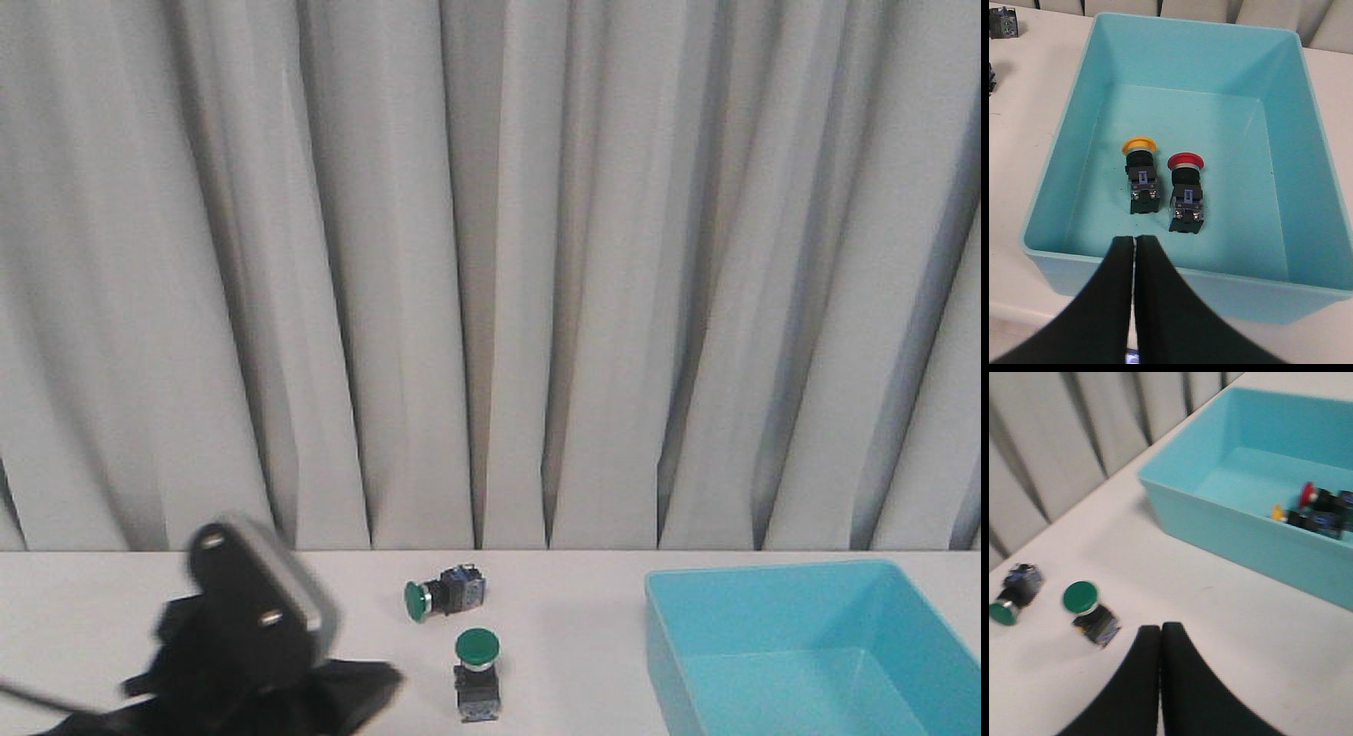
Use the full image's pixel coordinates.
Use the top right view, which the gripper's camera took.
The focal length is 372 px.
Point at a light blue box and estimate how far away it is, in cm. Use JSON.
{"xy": [1083, 113], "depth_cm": 40.3}
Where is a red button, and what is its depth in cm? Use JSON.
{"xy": [1185, 183], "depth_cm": 37.0}
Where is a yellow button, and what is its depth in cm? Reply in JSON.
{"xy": [1140, 162], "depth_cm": 38.4}
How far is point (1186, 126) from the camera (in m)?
0.47
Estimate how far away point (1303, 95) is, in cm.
38.0
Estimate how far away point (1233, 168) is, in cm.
43.1
